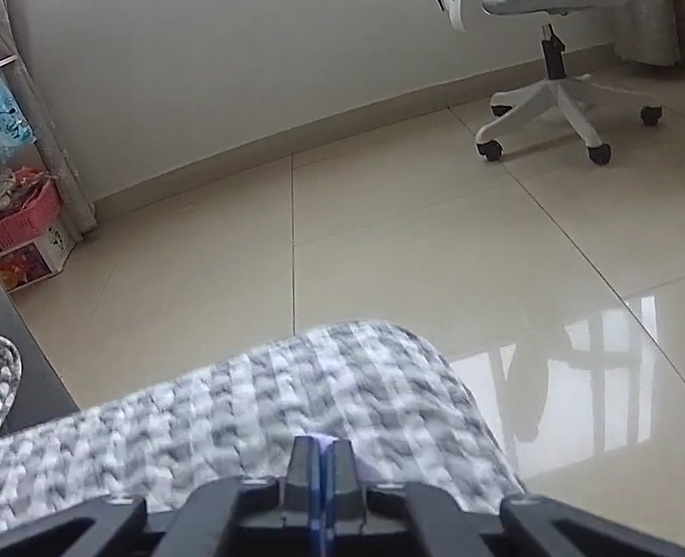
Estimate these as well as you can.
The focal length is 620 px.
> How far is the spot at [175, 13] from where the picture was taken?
1.80 m.
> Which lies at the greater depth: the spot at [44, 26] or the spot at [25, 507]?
The spot at [44, 26].
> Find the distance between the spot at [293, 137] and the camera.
2.02 m.
